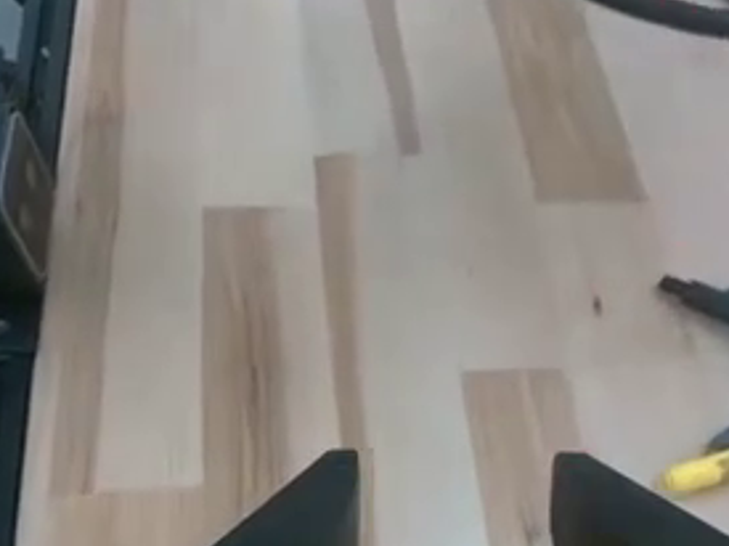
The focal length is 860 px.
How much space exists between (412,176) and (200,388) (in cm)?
12.3

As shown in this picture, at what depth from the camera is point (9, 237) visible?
0.882ft

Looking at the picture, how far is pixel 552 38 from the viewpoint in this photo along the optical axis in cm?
40.5

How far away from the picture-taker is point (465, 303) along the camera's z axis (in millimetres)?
314

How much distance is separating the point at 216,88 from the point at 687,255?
20.2 cm

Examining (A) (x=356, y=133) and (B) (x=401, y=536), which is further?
(A) (x=356, y=133)

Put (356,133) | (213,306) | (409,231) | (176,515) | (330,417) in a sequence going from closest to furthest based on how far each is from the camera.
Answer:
(176,515) → (330,417) → (213,306) → (409,231) → (356,133)

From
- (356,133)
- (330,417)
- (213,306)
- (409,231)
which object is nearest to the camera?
(330,417)

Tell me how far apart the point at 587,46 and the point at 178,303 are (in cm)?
22.6

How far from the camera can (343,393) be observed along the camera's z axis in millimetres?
288

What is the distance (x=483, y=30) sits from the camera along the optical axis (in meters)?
0.403

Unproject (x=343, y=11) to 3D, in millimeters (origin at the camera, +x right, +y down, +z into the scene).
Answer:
(-9, -118, 403)

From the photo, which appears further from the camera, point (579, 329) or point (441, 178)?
point (441, 178)

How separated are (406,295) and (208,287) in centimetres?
7.1

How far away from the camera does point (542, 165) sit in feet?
1.171

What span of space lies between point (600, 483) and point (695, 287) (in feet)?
0.809

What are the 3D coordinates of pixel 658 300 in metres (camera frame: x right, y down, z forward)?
(0.110, 0.011, 0.322)

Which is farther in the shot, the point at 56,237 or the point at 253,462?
the point at 56,237

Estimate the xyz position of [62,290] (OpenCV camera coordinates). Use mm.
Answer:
(-105, 6, 303)

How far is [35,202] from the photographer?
0.964 ft

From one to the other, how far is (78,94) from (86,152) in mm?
32

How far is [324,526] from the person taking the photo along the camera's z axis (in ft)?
0.265

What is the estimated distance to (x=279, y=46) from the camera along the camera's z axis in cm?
38.5
